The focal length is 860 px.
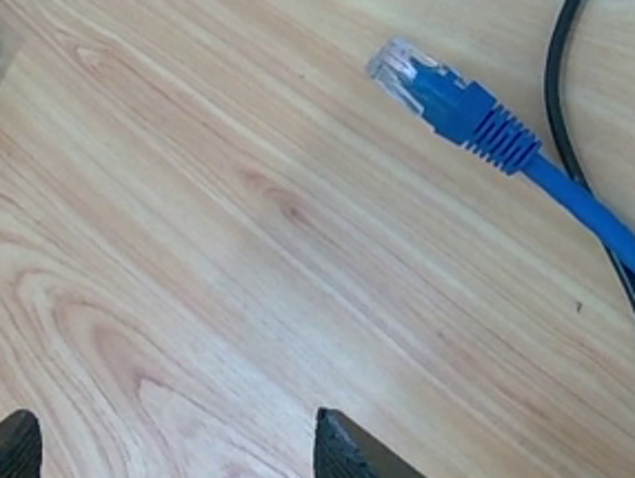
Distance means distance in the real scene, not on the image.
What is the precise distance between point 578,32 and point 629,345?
0.079 metres

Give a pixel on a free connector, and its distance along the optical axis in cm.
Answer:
(427, 81), 21.1 cm

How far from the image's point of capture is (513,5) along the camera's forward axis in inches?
9.35

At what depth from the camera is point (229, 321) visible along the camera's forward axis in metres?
0.247

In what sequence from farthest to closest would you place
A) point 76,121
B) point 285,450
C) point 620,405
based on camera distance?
point 76,121, point 285,450, point 620,405

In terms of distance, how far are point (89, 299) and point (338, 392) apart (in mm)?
84

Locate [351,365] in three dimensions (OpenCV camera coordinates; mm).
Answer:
(9, 34, 234)

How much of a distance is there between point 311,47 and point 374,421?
0.106 metres

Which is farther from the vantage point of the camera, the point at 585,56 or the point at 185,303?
the point at 185,303

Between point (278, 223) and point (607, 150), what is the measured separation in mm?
86

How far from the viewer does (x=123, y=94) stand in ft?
0.881

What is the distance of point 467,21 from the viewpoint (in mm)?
240

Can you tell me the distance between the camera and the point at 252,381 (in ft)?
0.793

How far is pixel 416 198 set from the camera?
23.7 centimetres

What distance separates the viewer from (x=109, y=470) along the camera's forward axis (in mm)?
250

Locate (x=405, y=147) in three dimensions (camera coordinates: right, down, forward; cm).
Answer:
(2.2, -2.4, 24.0)

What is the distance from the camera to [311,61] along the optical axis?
25.2 cm

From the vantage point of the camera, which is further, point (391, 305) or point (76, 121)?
point (76, 121)
